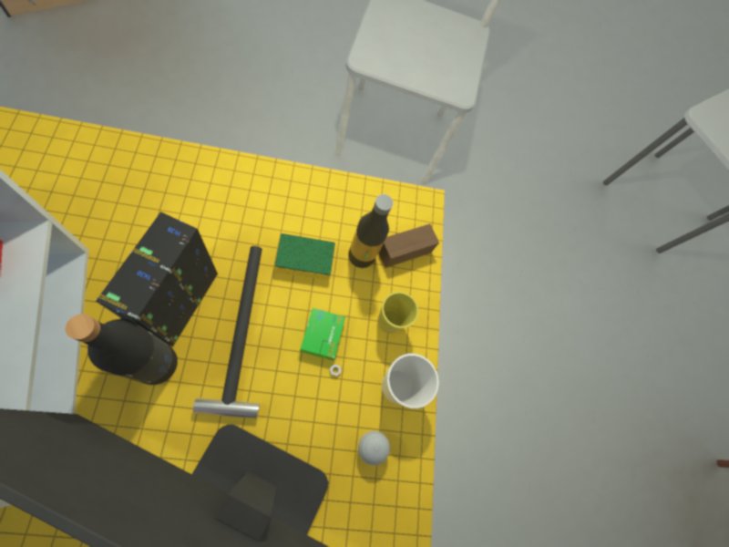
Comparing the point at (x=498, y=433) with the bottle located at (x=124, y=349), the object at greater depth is the point at (x=498, y=433).
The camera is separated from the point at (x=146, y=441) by 71.6 centimetres.
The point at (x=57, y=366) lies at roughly 72.3 centimetres from the camera.
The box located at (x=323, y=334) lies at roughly 80.3 centimetres from the camera.
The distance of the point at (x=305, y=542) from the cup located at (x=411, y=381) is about 34.8 centimetres.
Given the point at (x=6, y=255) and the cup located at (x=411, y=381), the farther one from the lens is the cup located at (x=411, y=381).
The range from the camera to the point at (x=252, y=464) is 72.3 centimetres.
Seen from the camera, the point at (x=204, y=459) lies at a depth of 71.4 centimetres.
